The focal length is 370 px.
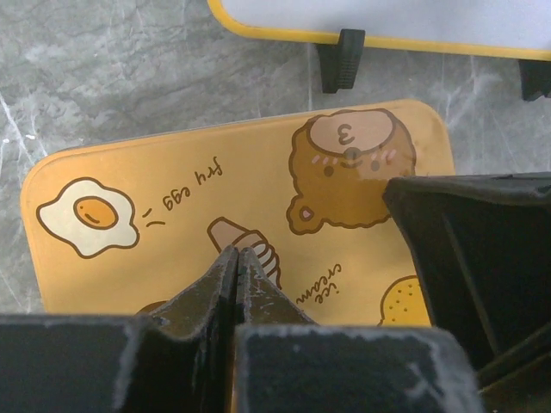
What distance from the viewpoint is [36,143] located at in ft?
0.633

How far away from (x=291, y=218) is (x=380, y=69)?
0.140 metres

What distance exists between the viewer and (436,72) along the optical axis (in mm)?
253

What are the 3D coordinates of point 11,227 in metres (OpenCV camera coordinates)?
(-0.141, 0.011, 0.189)

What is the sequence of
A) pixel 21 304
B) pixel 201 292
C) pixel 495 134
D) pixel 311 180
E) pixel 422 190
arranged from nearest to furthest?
pixel 201 292 < pixel 422 190 < pixel 311 180 < pixel 21 304 < pixel 495 134

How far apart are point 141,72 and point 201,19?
0.157 ft

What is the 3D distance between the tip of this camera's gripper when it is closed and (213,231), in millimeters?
14

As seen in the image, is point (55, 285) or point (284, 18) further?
point (284, 18)

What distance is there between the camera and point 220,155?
14.9 centimetres

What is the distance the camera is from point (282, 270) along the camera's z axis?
158mm

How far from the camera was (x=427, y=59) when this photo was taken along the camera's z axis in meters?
0.251

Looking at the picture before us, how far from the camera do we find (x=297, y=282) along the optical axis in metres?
0.159

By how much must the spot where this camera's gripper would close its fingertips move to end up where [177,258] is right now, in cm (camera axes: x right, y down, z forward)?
(-2.5, 0.2, -0.2)

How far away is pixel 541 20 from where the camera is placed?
22.3 cm

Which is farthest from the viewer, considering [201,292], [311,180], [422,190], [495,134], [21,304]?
[495,134]

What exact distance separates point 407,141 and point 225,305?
0.389 ft

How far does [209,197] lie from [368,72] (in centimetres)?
15.0

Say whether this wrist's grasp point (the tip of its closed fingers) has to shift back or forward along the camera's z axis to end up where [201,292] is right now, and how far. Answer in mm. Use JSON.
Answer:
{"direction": "back", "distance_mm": 56}

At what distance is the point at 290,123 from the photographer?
155 millimetres

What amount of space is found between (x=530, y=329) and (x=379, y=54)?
19.4cm

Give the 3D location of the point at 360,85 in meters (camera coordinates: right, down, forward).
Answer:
(0.053, -0.077, 0.239)

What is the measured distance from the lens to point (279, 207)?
0.156 metres

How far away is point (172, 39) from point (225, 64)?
0.034m

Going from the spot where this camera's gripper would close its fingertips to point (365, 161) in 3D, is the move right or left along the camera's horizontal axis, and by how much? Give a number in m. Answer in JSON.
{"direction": "right", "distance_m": 0.054}

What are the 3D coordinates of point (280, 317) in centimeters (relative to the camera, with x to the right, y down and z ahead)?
(0.1, 2.4, 7.9)

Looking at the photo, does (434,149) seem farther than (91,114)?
No

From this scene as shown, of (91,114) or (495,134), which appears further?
(495,134)
